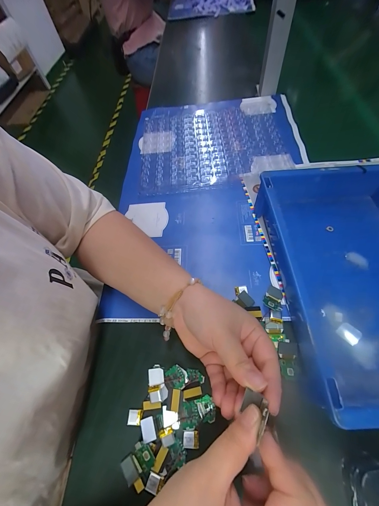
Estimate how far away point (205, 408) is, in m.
0.241
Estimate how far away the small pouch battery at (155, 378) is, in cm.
26.2
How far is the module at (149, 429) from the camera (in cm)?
24.0
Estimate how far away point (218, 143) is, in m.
0.463
